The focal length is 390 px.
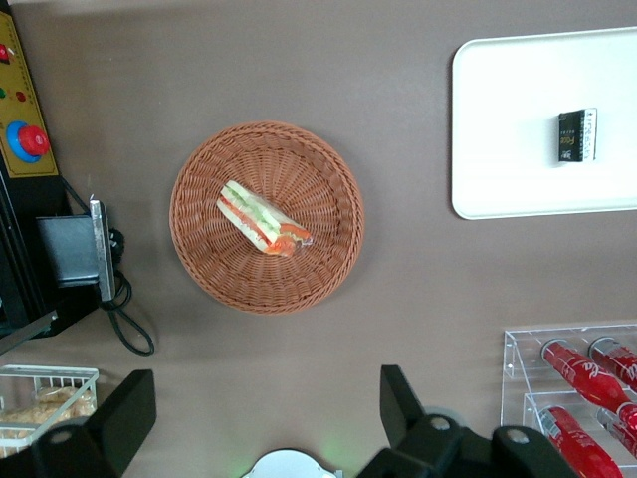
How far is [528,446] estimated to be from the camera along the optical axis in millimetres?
93

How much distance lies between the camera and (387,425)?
5.36 inches

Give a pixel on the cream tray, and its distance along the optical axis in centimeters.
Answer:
(499, 149), 59.6 centimeters

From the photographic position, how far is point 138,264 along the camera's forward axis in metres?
0.65

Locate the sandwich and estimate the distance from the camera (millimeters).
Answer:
[261,218], 524 millimeters

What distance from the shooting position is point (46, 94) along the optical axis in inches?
23.36

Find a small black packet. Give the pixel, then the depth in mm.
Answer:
[577,135], 547 mm

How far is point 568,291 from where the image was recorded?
644 mm

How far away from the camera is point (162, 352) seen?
0.69 metres

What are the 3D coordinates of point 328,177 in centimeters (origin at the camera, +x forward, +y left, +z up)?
(59.0, -1.2, 10.1)

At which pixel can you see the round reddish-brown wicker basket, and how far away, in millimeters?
[198,249], 613 millimeters

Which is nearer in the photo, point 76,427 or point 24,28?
point 76,427

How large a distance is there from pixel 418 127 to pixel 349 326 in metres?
0.34

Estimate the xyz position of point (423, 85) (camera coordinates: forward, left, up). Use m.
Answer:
(0.579, -0.154, 0.239)

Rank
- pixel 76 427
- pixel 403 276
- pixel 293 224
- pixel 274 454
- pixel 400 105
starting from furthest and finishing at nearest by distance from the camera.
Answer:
pixel 274 454 > pixel 403 276 > pixel 400 105 > pixel 293 224 > pixel 76 427

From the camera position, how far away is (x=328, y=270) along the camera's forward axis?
61.1 centimetres

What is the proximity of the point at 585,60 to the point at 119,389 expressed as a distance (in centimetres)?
70.7

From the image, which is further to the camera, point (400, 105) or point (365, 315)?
point (365, 315)

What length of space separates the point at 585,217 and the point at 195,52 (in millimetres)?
662

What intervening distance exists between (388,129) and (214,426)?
2.007 ft

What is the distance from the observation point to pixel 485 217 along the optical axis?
0.62m
